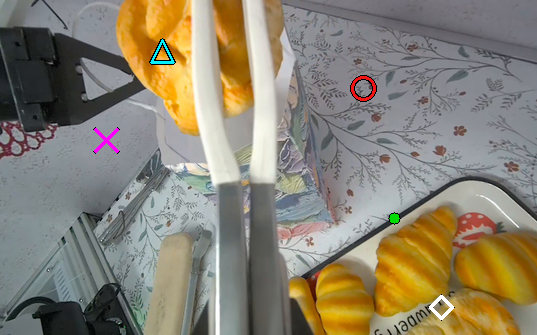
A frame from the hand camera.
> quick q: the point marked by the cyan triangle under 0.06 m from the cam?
no
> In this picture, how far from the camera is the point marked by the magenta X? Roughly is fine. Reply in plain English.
The camera is separated from the point marked by the magenta X by 0.62 m.
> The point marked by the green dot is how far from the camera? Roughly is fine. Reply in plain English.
The camera's distance to the point marked by the green dot comes out to 0.39 m.
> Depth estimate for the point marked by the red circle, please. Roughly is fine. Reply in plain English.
The distance from the camera to the point marked by the red circle is 0.50 m.
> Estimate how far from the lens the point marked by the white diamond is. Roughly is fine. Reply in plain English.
The z-distance from the camera to the point marked by the white diamond is 0.32 m.
